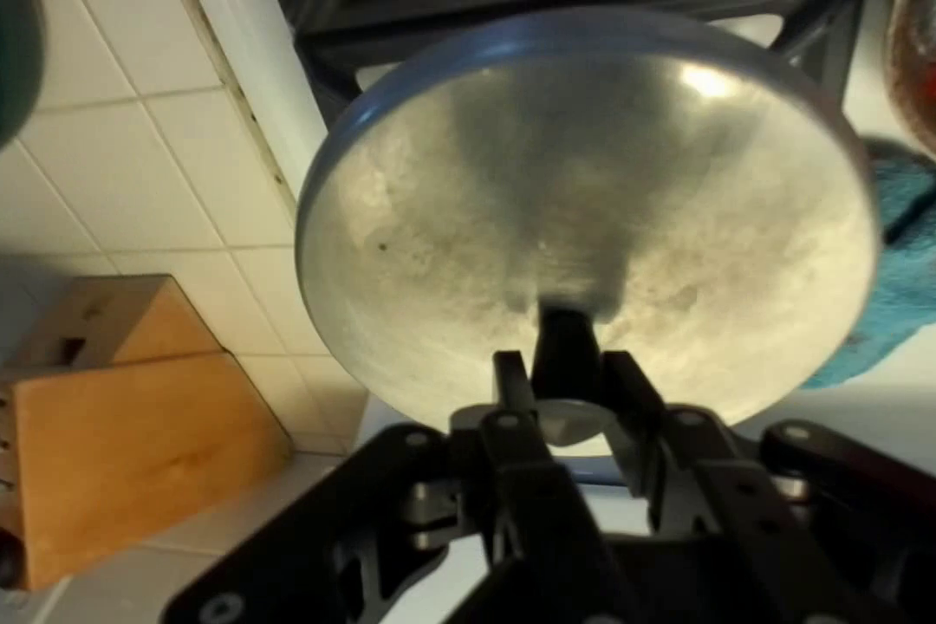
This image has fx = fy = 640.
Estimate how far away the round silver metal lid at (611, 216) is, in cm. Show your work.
True span ≈ 13.3 cm
Endpoints: (297, 225), (873, 209)
Apparent span = √((873 - 297)² + (225 - 209)²) = 576 px
Distance from the camera = focal length · true span / apparent span = 640 · 13.3 / 576 = 14.8 cm
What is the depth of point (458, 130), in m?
0.135
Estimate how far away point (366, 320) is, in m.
0.180
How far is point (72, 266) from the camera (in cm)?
49.4
